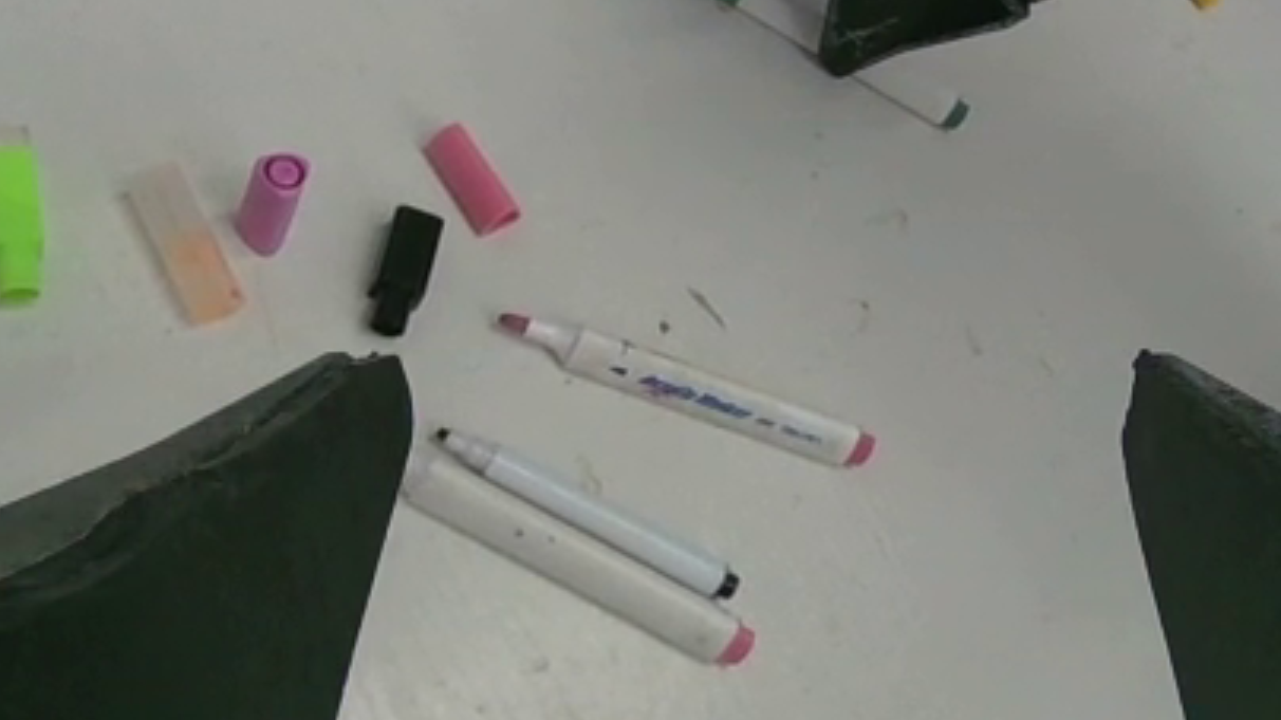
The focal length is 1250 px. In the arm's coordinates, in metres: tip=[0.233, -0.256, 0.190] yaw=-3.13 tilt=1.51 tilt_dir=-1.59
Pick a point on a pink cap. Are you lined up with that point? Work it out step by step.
Pink cap: pixel (455, 157)
Where the gripper would land if lowered vertically: (383, 708)
Offset right in the picture ~ -0.010 m (measured in the arm's xy plane; from this camera angle, the point appears right of the landing spot)
Offset up in the picture ~ 0.142 m
Picture right, in the arm's axes = (cos(yaw), sin(yaw)) = (cos(-3.13), sin(-3.13)) = (-1.000, -0.012)
Picture up, in the arm's axes = (-sin(yaw), cos(yaw)) = (0.012, -1.000)
Move = offset right * picture right + offset up * picture up = -0.010 * (-1.000, -0.012) + 0.142 * (0.012, -1.000) = (0.012, -0.142) m
Target = tip + move = (0.233, -0.256) + (0.012, -0.142) = (0.245, -0.398) m
Distance to move = sqrt(0.012**2 + (-0.142)**2) = 0.143 m
Lined up (within 0.02 m)? 0.143 >= 0.02, so no
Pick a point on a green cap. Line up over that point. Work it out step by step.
Green cap: pixel (4, 160)
Where the gripper would land if lowered vertically: (383, 708)
Offset right in the picture ~ -0.110 m
Offset up in the picture ~ 0.100 m
Picture right, in the arm's axes = (cos(yaw), sin(yaw)) = (cos(-3.13), sin(-3.13)) = (-1.000, -0.012)
Picture up, in the arm's axes = (-sin(yaw), cos(yaw)) = (0.012, -1.000)
Move = offset right * picture right + offset up * picture up = -0.110 * (-1.000, -0.012) + 0.100 * (0.012, -1.000) = (0.111, -0.099) m
Target = tip + move = (0.233, -0.256) + (0.111, -0.099) = (0.344, -0.355) m
Distance to move = sqrt(0.111**2 + (-0.099)**2) = 0.149 m
Already lined up (within 0.02 m)? 0.149 >= 0.02, so no
